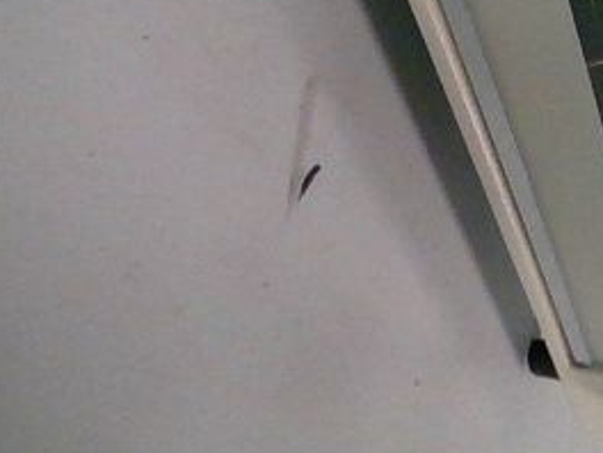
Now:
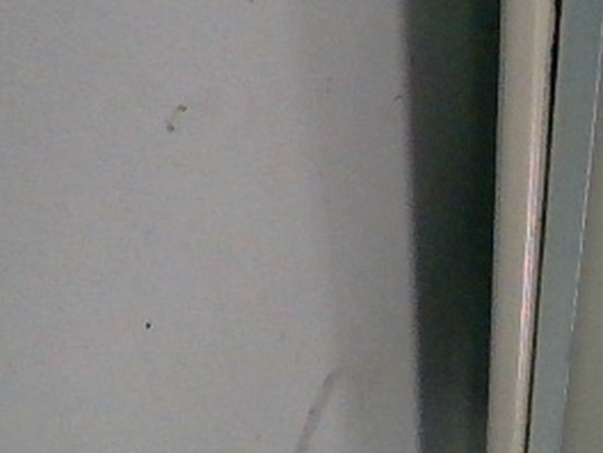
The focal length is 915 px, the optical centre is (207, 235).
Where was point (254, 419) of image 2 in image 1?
[253, 109]
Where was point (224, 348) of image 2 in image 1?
[209, 55]
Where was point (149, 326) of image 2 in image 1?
[147, 38]
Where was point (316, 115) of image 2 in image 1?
out of view
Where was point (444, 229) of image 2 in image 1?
out of view
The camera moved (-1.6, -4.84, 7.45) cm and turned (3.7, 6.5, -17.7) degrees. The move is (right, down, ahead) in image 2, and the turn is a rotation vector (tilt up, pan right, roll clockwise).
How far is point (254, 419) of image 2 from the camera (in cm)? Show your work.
Match in image 1: (253, 109)
Lens distortion: small
Corrected for the turn = (253, 109) rotated by (-3.7, -6.5, 17.7) degrees = (178, 172)
Parallax in y = 172 - 419 = -247 px
Pixels from centre = 172 - 235 = -63 px
Depth = (focal length * move down - pixels from centre * move ahead) / parallax = (915 * (-4.84) - (-63) * 7.45) / (-247) = (-4428.6 - (-469.35)) / (-247) = -3959.25 / (-247) = 16.0 cm
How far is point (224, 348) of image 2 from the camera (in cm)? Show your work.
Match in image 1: (209, 55)
Lens distortion: small
Corrected for the turn = (209, 55) rotated by (-3.7, -6.5, 17.7) degrees = (152, 108)
Parallax in y = 108 - 348 = -240 px
Pixels from centre = 108 - 235 = -127 px
Depth = (focal length * move down - pixels from centre * move ahead) / parallax = (915 * (-4.84) - (-127) * 7.45) / (-240) = (-4428.6 - (-946.15)) / (-240) = -3482.45 / (-240) = 14.5 cm
